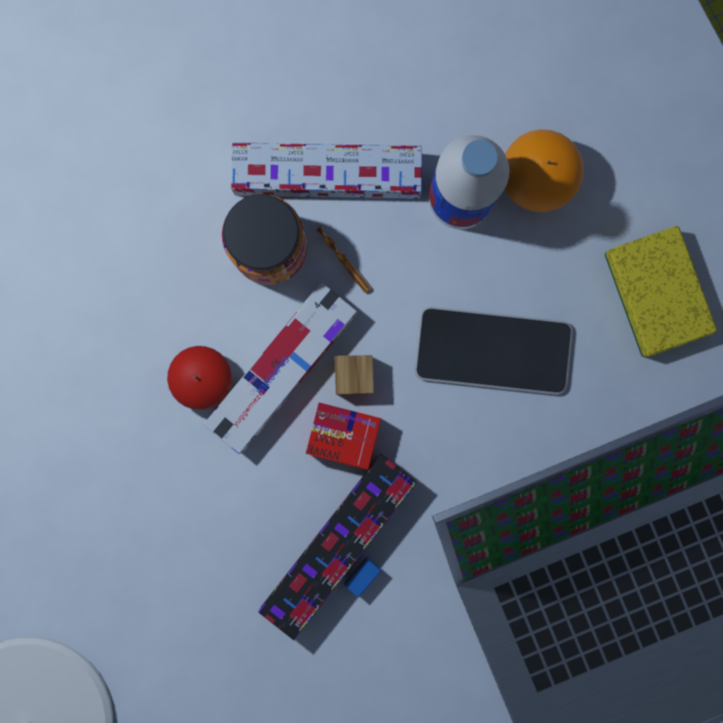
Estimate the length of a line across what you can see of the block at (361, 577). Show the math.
True size ≈ 3.5 cm
Edges: (351, 590), (374, 563)
Apparent size = √((374 − 351)² + (590 − 563)²) = 35 px
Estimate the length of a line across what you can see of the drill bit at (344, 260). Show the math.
True size ≈ 8.2 cm
Edges: (318, 227), (368, 291)
Apparent size = √((368 − 318)² + (291 − 227)²) = 81 px
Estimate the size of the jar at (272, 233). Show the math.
True size ≈ 7.4 cm
Edges: (232, 261), (298, 216)
Apparent size = √((298 − 232)² + (261 − 216)²) = 80 px
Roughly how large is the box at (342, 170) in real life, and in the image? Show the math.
True size ≈ 18.7 cm
Edges: (231, 168), (420, 172)
Apparent size = √((420 − 231)² + (172 − 168)²) = 189 px
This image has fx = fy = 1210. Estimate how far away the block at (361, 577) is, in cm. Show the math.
Depth = focal length × true size ÷ apparent size = 1210 × 3.5 ÷ 35 = 121.0 cm
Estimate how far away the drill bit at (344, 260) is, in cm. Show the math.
Depth = focal length × true size ÷ apparent size = 1210 × 8.2 ÷ 81 = 122.5 cm
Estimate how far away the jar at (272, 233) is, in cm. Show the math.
Depth = focal length × true size ÷ apparent size = 1210 × 7.4 ÷ 80 = 111.9 cm
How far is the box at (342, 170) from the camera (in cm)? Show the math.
Depth = focal length × true size ÷ apparent size = 1210 × 18.7 ÷ 189 = 119.7 cm
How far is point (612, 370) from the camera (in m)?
1.222
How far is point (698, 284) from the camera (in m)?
1.198
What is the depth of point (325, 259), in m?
1.226
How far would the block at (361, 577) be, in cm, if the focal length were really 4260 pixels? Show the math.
Depth = focal length × true size ÷ apparent size = 4260 × 3.5 ÷ 35 = 426.0 cm
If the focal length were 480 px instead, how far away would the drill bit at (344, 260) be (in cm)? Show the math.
Depth = focal length × true size ÷ apparent size = 480 × 8.2 ÷ 81 = 48.6 cm
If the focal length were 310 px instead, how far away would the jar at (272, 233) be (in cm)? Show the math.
Depth = focal length × true size ÷ apparent size = 310 × 7.4 ÷ 80 = 28.7 cm
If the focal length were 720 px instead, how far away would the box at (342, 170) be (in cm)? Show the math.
Depth = focal length × true size ÷ apparent size = 720 × 18.7 ÷ 189 = 71.2 cm
